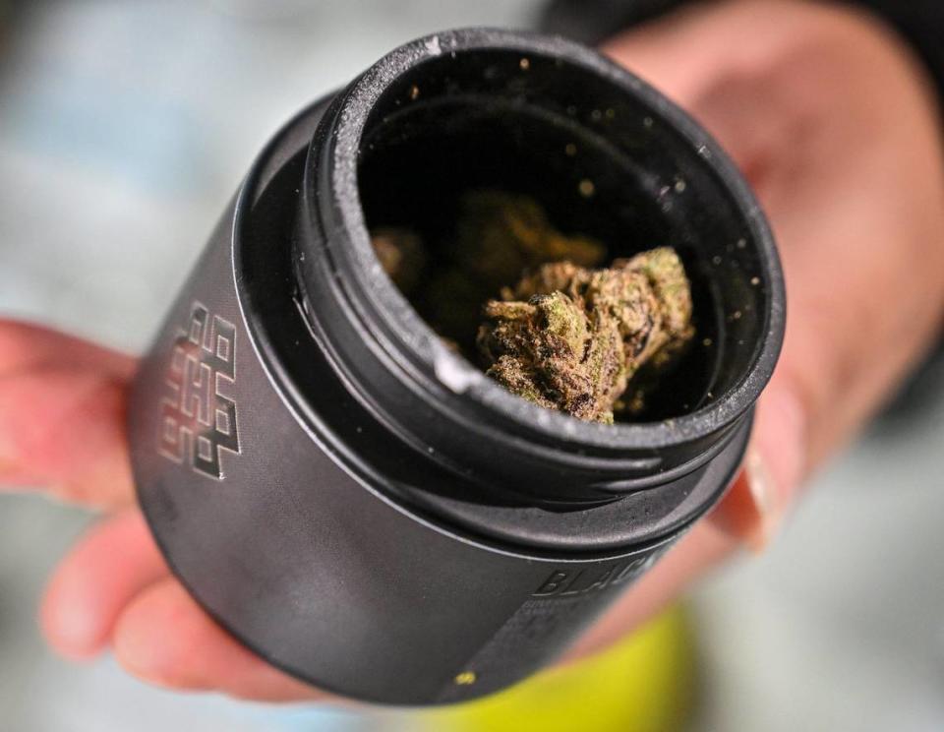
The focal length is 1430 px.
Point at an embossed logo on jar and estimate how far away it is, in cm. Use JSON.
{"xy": [201, 395], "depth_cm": 17.9}
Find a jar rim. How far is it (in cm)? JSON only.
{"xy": [424, 335], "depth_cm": 15.4}
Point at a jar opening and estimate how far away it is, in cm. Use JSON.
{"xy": [554, 159], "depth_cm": 19.9}
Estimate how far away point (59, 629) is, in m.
0.238
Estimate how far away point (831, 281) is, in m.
0.261
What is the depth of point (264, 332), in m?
0.167
